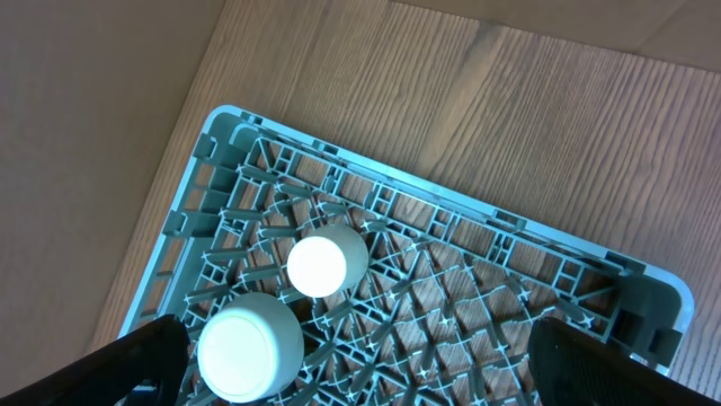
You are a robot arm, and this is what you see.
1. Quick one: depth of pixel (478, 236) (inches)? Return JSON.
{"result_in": 17}
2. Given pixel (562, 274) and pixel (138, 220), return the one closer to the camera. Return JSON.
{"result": "pixel (562, 274)"}
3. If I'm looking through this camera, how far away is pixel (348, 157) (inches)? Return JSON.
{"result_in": 15}
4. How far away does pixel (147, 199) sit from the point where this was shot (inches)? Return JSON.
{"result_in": 22}
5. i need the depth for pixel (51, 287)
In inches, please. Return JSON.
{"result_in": 18}
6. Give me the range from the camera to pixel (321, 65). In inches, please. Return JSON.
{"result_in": 20}
